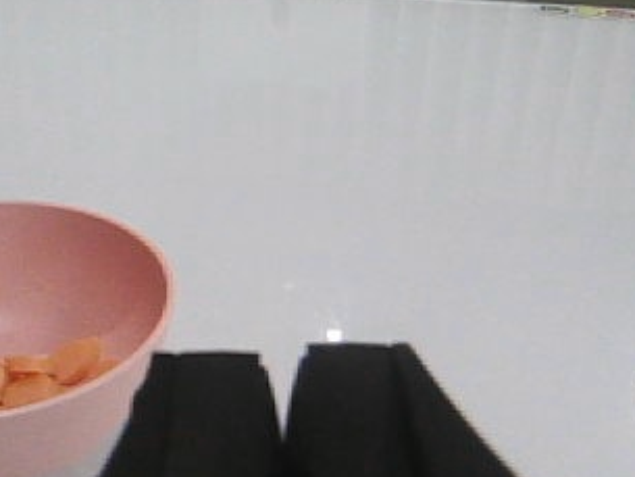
Depth-wise, of the spot at (169, 207) and the spot at (444, 71), the nearer is the spot at (169, 207).
The segment joining the spot at (598, 428) and the spot at (169, 207) has a length of 24 centimeters.
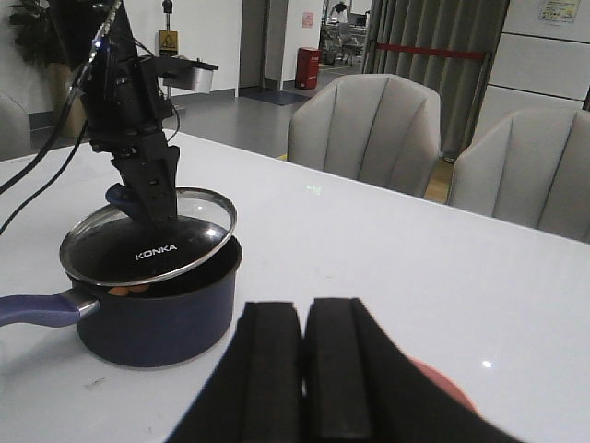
Depth-wise, of the spot at (538, 131) and the pot at (157, 318), the nearer is the pot at (157, 318).
The segment joining the spot at (183, 236) and the pot at (157, 318) has a length of 9 centimeters.
